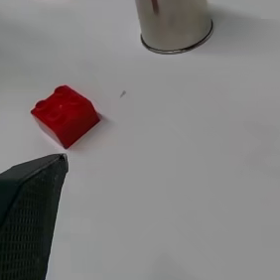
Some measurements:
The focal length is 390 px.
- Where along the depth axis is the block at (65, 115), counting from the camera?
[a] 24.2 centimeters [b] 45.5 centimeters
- [a] 24.2 centimeters
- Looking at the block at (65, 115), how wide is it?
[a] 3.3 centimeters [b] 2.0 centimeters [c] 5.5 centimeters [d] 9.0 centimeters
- [a] 3.3 centimeters
